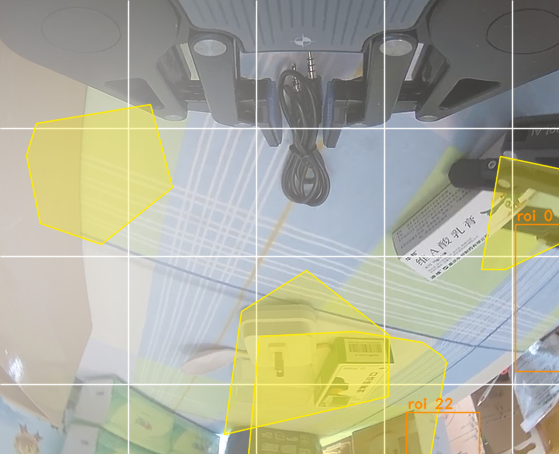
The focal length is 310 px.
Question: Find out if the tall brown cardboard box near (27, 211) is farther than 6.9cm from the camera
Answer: Yes.

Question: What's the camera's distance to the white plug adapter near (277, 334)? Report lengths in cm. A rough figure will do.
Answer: 26

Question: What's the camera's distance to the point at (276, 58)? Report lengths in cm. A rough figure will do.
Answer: 15

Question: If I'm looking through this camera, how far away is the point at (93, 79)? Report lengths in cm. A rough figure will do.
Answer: 6

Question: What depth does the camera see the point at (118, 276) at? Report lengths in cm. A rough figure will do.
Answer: 27

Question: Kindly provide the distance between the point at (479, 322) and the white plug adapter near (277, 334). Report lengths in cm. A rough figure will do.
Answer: 23

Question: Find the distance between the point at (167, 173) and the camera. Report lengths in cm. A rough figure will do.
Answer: 20

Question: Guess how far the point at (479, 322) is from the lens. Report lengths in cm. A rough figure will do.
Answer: 30

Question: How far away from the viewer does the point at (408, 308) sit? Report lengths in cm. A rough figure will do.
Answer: 28

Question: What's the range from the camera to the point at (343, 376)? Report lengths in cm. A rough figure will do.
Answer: 30

